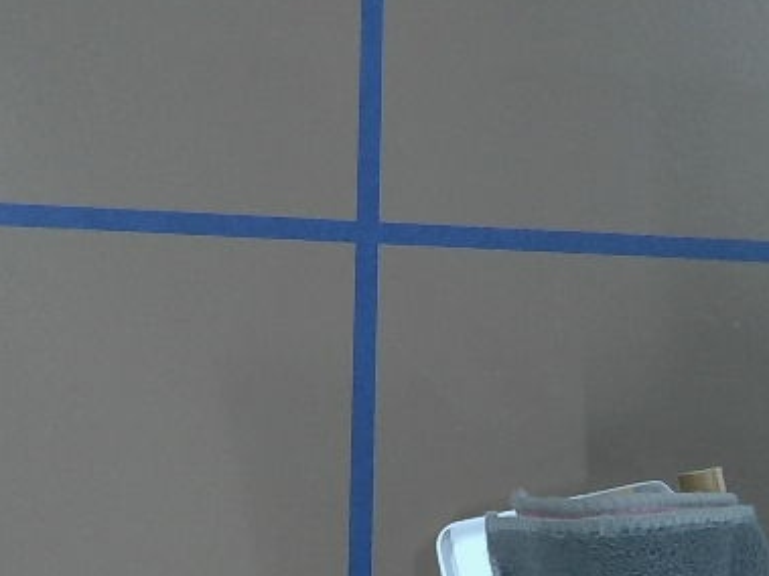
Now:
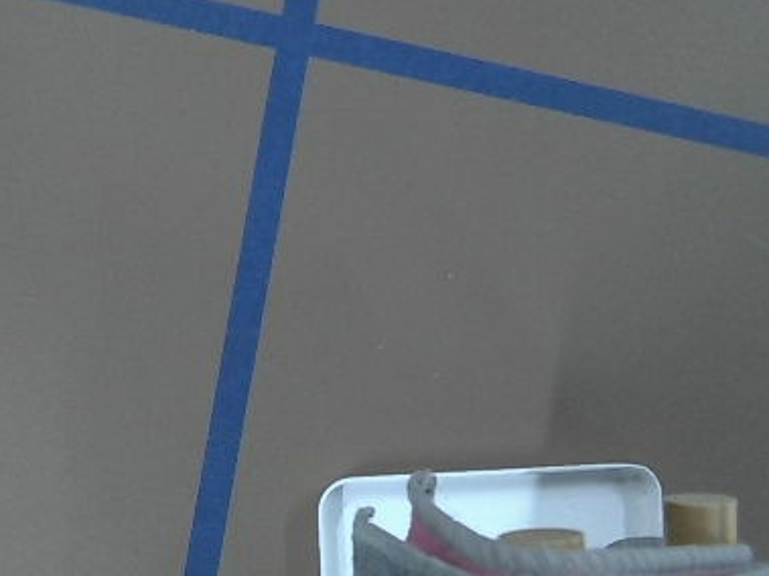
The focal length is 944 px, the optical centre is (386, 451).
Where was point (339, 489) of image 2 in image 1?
[448, 532]
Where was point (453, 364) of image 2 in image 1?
[511, 433]
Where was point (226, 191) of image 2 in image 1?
[337, 341]
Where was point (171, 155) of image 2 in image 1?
[297, 323]
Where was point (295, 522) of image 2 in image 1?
[420, 562]
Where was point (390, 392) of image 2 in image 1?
[471, 459]
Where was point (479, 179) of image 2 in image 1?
[507, 305]
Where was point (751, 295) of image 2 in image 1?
[709, 353]
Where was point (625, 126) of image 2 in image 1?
[599, 254]
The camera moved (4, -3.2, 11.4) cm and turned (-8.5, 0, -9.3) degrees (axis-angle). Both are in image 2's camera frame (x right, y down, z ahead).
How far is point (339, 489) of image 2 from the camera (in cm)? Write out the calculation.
In image 1: (448, 532)
Lens distortion: small
Corrected for the turn = (448, 532) rotated by (8.5, 0, 9.3) degrees = (445, 401)
Shift in x = 445 - 339 = 106 px
Pixels from centre = 445 - 386 = 59 px
Depth = (focal length * move right - pixels from centre * move ahead) / shift = (944 * 4 - 59 * 11.4) / 106 = (3776 - 672.6) / 106 = 3103.4 / 106 = 29.3 cm
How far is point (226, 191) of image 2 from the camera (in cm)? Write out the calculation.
In image 1: (337, 341)
Lens distortion: small
Corrected for the turn = (337, 341) rotated by (8.5, 0, 9.3) degrees = (366, 189)
Shift in x = 366 - 226 = 140 px
Pixels from centre = 366 - 386 = -20 px
Depth = (focal length * move right - pixels from centre * move ahead) / shift = (944 * 4 - (-20) * 11.4) / 140 = (3776 - (-228)) / 140 = 4004 / 140 = 28.6 cm
